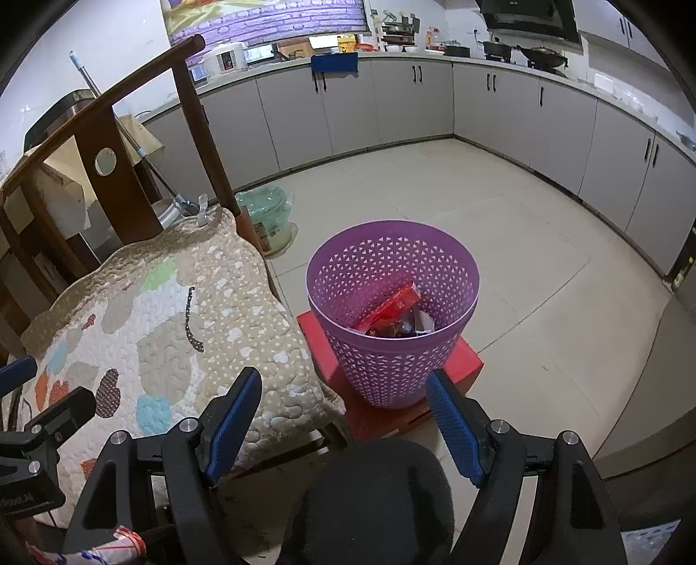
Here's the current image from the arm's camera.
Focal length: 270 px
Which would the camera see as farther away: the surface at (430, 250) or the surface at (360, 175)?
the surface at (360, 175)
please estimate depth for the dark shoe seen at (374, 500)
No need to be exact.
6in
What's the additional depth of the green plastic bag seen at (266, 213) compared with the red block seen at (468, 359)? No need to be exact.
17in
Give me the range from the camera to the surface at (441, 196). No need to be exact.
48in
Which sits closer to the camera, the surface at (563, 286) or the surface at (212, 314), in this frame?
the surface at (212, 314)
